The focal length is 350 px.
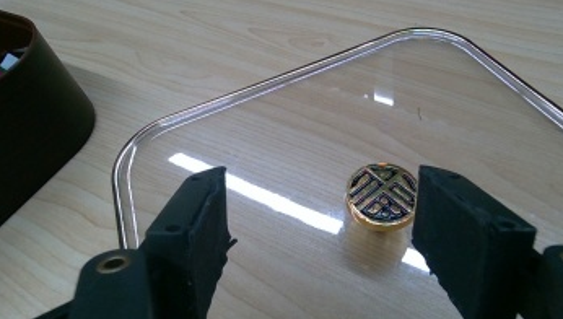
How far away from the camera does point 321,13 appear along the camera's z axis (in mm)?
295

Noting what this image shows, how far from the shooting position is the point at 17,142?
195 mm

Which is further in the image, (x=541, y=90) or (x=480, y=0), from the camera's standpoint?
(x=480, y=0)

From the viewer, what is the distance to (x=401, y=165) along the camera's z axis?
0.195 m

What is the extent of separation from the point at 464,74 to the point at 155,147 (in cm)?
20.7

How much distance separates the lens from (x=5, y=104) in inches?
7.25

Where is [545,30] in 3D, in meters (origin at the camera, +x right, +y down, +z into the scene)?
(0.190, -0.093, 0.249)

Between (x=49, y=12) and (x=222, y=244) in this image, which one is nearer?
(x=222, y=244)

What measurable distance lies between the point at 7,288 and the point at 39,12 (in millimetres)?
290

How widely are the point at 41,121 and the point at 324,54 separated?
0.186 metres

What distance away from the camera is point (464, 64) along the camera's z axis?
237 mm

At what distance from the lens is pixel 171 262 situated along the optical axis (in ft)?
0.225

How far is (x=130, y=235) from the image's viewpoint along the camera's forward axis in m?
0.189

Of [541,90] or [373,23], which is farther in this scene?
[373,23]

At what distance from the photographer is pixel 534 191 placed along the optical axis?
175 millimetres

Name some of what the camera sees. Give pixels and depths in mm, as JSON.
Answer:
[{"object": "round gold knob", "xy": [384, 196], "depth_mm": 151}]

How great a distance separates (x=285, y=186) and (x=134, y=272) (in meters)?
0.136

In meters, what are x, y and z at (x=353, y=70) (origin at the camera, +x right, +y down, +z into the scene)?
(0.050, -0.062, 0.246)
